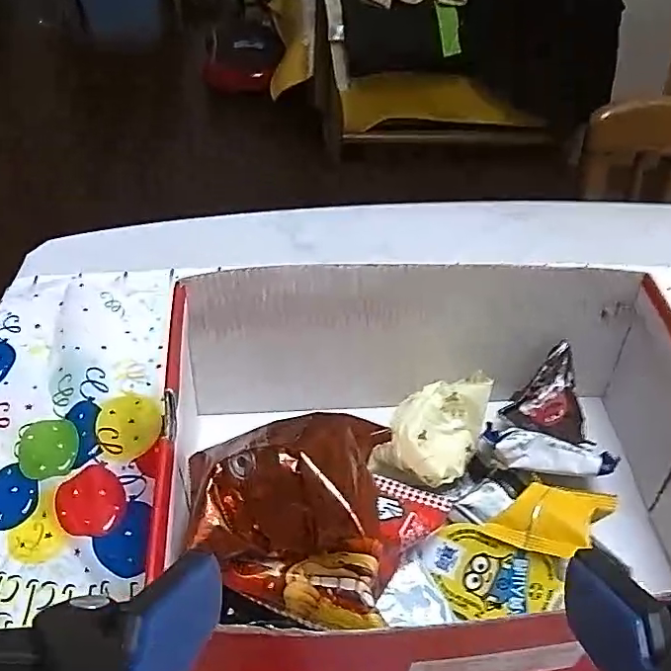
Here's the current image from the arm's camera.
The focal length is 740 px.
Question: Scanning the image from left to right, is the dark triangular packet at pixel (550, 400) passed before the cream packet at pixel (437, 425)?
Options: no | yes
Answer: no

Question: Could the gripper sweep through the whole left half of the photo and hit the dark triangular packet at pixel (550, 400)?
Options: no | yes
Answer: no

